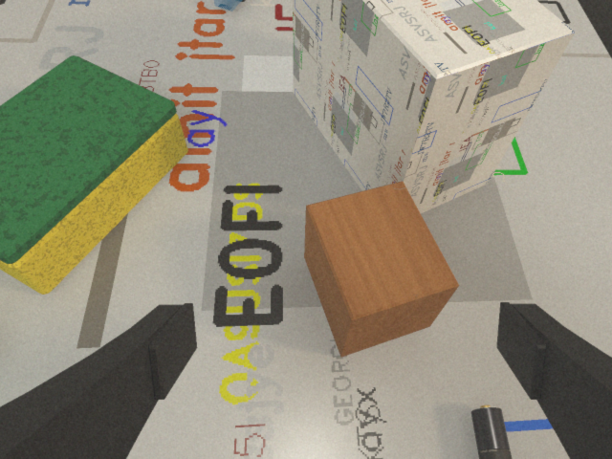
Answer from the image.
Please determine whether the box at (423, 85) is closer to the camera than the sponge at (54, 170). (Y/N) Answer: Y
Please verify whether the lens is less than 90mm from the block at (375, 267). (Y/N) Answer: N
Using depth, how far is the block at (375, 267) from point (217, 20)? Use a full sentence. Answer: Point (217, 20) lies at a distance from the block at (375, 267) of about 203mm.
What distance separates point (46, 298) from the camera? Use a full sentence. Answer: The image puts point (46, 298) at a depth of 182mm.
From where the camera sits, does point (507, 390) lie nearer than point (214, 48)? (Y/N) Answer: Y
